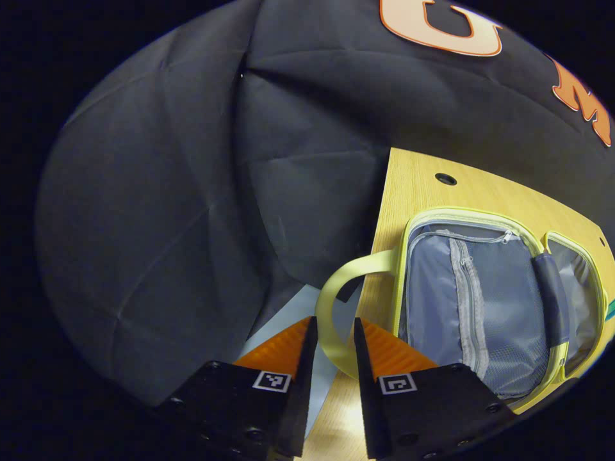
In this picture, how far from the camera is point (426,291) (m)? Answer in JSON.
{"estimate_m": 0.18}
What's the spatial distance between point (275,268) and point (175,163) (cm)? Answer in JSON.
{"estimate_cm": 50}
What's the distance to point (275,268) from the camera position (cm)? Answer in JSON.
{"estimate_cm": 68}
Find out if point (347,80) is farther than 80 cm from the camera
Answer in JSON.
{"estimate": false}
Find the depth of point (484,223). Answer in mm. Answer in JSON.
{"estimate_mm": 200}
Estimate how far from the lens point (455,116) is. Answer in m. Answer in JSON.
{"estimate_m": 0.32}
